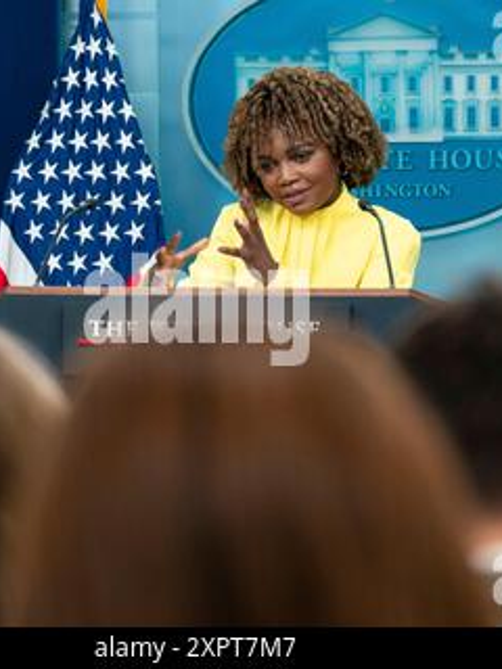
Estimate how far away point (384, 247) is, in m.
7.735
